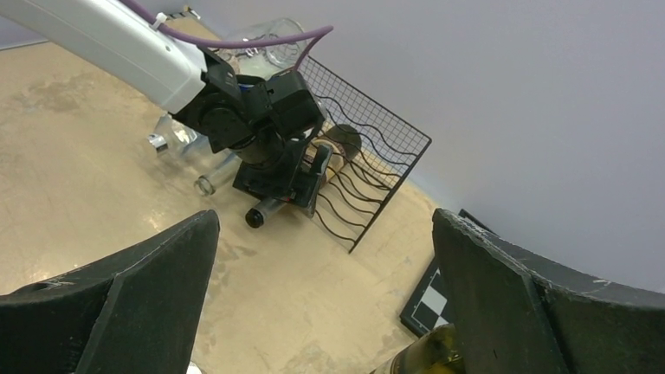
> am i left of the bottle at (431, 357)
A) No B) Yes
B
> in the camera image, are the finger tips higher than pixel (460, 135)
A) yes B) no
B
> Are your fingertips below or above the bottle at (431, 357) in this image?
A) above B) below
A
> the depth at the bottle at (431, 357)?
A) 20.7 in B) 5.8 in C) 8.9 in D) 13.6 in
D
